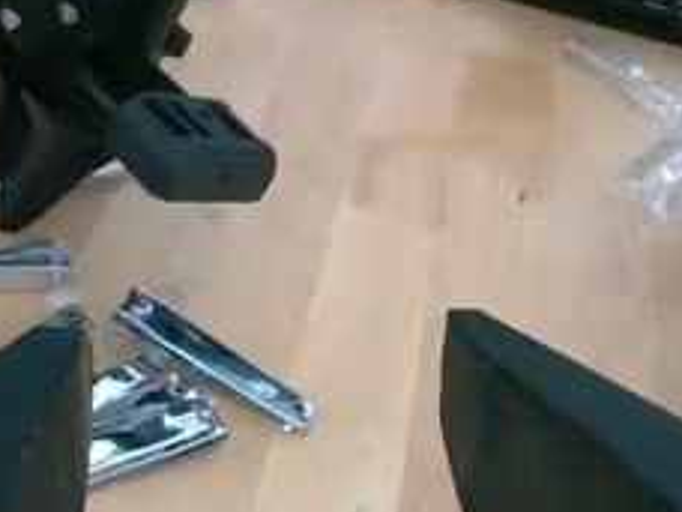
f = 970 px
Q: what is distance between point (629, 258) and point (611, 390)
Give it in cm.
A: 38.4 centimeters
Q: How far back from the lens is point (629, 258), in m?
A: 0.460 meters
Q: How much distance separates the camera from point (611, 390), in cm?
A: 9.1 centimeters
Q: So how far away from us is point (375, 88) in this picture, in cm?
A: 51.0 centimeters
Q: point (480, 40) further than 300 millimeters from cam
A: yes
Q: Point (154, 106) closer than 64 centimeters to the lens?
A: yes
